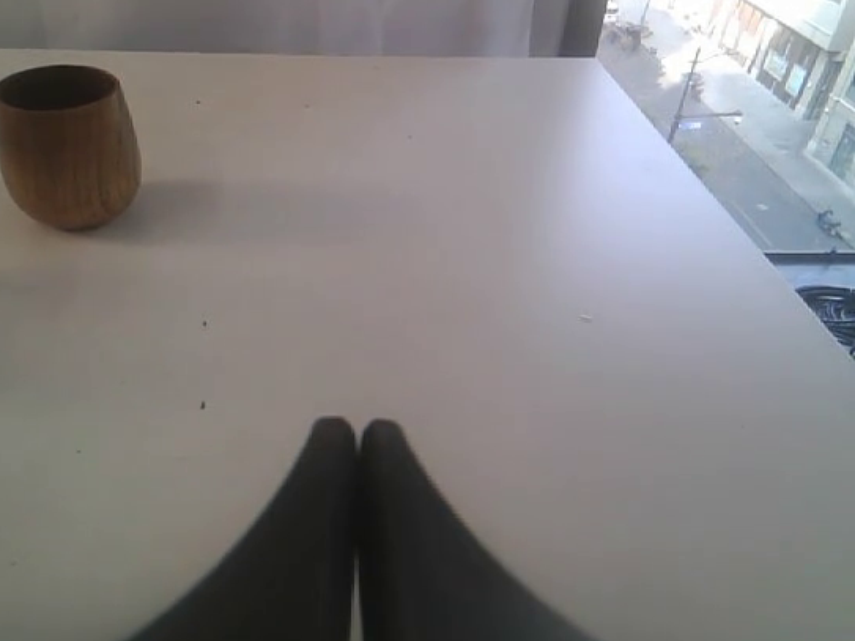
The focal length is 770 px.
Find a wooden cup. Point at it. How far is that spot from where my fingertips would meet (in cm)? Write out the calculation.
Where the fingertips would meet: at (359, 507), depth: about 12.0 cm
Wooden cup: at (68, 145), depth: about 41.7 cm
Forward = object depth - fingertip depth = 41.7 - 12.0 = 29.7 cm
Right of the fingertips: about -15.2 cm
Down from the fingertips: about -11.1 cm
Total distance = sqrt(forward^2 + right^2 + down^2) = sqrt(29.7^2 + (-15.2)^2 + (-11.1)^2) = 35.2 cm
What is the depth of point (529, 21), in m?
0.758
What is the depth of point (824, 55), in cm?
209.6
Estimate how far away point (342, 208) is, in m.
0.497
